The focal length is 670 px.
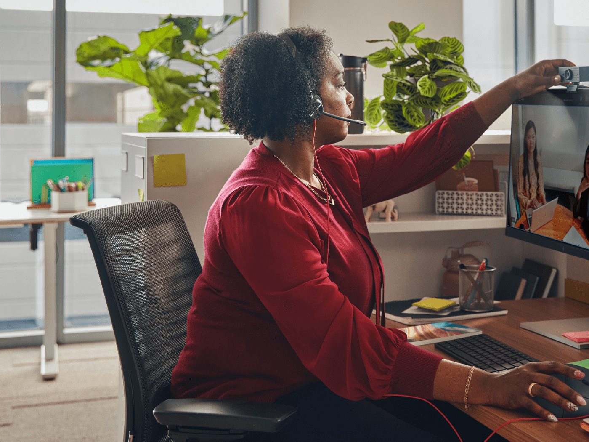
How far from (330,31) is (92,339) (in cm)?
210

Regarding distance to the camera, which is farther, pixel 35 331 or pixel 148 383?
pixel 35 331

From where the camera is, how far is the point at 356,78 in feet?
6.22

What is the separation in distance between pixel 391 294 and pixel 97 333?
221 cm

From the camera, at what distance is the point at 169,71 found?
9.64 ft

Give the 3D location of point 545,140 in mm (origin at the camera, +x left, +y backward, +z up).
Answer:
(-547, -1416, 175)

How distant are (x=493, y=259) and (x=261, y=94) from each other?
3.59ft

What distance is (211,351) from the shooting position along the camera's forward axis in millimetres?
1230

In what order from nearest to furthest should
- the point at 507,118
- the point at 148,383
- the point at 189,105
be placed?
the point at 148,383 → the point at 507,118 → the point at 189,105

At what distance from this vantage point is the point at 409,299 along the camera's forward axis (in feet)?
6.55

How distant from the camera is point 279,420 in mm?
1031

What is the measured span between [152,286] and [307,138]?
1.38 feet

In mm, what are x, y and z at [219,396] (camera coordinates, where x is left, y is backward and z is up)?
(134, -1217, -317)

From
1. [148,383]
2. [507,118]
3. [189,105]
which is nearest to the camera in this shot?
[148,383]

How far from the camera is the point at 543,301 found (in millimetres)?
1732

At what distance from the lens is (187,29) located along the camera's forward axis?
118 inches

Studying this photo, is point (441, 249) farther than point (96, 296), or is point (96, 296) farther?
point (96, 296)

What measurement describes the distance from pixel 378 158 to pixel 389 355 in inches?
26.0

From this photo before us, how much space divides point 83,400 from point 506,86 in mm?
2247

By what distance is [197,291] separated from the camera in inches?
49.6

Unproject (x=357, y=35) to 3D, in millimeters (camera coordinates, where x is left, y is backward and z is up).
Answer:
(-278, -2915, 815)

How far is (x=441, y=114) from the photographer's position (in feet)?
6.29

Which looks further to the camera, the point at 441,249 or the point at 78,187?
the point at 78,187
